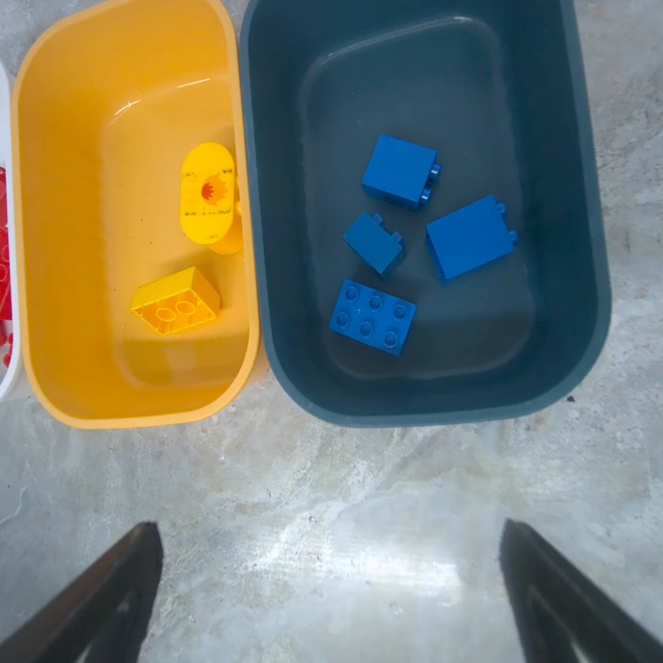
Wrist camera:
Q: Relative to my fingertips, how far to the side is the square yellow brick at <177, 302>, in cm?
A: 10.1 centimetres left
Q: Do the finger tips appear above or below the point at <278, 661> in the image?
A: Above
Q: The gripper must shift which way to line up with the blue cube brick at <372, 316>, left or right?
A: Right
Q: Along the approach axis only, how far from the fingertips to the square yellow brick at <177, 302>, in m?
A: About 0.169 metres
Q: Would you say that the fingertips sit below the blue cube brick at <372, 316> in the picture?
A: Yes
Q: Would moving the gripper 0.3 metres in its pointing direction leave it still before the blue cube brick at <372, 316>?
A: No
